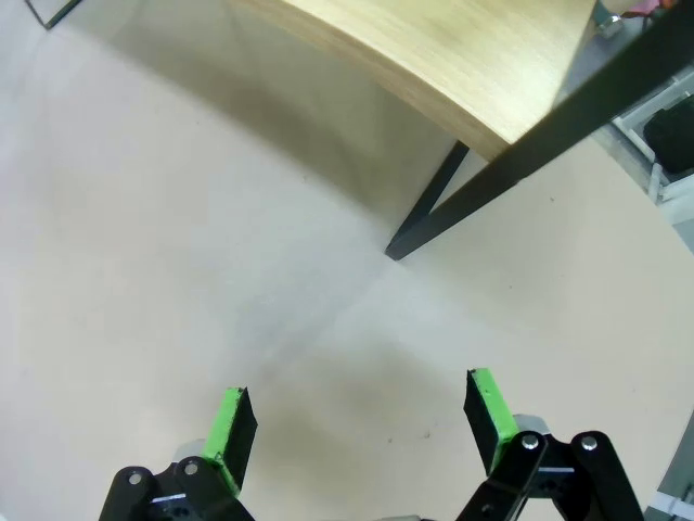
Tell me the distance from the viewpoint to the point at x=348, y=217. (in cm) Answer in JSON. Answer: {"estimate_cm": 26.4}
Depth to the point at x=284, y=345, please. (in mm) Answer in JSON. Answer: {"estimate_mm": 247}
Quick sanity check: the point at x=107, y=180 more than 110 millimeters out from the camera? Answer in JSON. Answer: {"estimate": true}
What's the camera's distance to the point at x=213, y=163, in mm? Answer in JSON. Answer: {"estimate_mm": 258}
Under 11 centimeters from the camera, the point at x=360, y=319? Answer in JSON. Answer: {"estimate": false}
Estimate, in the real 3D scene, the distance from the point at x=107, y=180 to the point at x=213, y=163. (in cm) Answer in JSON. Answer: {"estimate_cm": 8.3}
